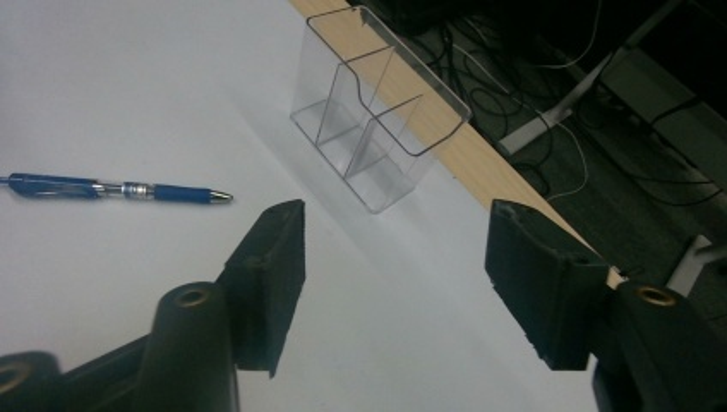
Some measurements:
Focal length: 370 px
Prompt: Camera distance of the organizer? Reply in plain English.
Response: Maybe 10.3 in.

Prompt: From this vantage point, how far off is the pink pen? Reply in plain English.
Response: I don't see the pink pen anywhere in the frame.

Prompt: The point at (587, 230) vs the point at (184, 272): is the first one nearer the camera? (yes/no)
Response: No.

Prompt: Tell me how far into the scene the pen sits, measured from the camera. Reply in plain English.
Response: The pen sits about 10.2 in away.

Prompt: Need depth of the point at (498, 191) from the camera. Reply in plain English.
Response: Depth: 15.7 in.

